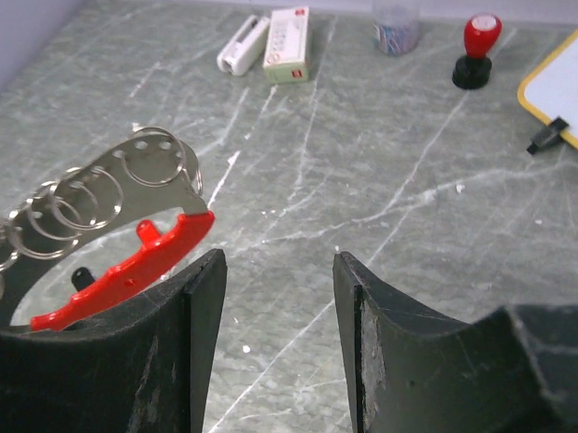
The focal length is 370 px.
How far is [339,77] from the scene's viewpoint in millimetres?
484

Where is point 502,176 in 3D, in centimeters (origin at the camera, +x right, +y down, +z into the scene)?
(21.9, -4.1, 36.9)

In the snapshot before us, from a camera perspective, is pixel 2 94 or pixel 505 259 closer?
pixel 505 259

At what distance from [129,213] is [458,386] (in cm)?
14.1

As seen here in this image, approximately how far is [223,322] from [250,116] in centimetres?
26.8

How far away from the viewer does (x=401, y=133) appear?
420 mm

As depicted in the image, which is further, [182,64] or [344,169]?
[182,64]

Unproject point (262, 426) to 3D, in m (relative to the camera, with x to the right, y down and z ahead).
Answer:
(-0.022, 0.178, 0.312)

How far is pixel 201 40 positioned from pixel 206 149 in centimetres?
23.4

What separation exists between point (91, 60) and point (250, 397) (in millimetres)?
616

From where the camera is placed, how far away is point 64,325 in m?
0.195

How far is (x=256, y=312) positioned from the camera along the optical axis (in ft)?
1.182

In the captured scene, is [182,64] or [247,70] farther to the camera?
[182,64]

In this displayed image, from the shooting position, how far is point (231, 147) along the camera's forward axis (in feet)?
1.532

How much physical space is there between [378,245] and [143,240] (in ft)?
0.868

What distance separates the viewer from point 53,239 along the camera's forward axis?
0.473 ft

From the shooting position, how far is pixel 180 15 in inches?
25.20

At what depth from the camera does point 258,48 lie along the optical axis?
52.8 centimetres

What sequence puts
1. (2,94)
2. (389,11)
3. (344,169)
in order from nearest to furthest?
(344,169), (389,11), (2,94)

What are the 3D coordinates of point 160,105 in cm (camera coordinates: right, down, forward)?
(-18.9, -16.2, 53.7)

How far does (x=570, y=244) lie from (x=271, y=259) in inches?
10.99

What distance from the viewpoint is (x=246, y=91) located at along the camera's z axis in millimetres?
510

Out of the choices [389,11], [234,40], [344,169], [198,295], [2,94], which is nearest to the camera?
[198,295]
